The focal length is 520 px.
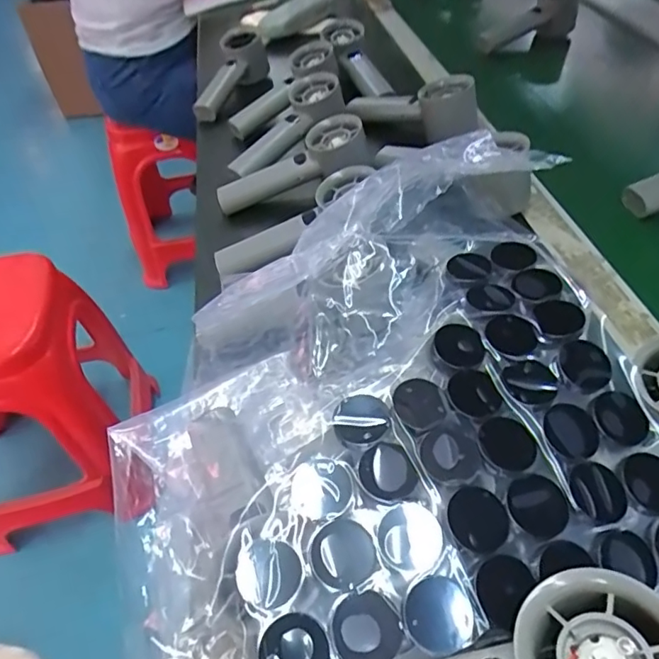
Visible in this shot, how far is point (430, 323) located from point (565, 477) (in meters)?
0.11

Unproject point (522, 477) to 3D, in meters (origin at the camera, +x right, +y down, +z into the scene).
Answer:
(0.094, 0.072, 0.254)

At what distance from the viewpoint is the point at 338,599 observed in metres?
0.23

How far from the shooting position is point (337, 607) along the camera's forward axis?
0.735 ft

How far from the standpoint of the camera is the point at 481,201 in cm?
42.9

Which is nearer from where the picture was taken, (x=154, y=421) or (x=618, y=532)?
(x=618, y=532)

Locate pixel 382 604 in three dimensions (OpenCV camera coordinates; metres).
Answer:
(0.023, 0.117, 0.223)

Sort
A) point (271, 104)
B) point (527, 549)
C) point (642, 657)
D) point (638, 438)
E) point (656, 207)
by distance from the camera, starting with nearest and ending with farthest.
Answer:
point (642, 657)
point (527, 549)
point (638, 438)
point (656, 207)
point (271, 104)

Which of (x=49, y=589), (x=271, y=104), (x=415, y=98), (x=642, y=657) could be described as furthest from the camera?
(x=49, y=589)

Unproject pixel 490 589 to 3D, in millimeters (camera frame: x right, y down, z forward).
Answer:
(70, 112, 227)

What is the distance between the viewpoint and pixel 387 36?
0.78 metres

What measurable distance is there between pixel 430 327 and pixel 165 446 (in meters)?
0.19

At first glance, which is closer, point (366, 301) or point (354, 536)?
point (354, 536)

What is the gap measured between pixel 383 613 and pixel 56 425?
0.86 metres

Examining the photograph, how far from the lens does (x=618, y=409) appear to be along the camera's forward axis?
277mm

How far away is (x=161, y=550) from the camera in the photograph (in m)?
0.32

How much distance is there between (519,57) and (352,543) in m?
0.82

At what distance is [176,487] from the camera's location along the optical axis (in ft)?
1.13

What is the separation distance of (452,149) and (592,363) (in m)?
0.19

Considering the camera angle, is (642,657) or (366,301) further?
(366,301)

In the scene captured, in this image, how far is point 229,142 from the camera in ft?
2.20

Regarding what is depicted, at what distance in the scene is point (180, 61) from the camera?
114.9cm

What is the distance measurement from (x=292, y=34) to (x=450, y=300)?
71.5 cm
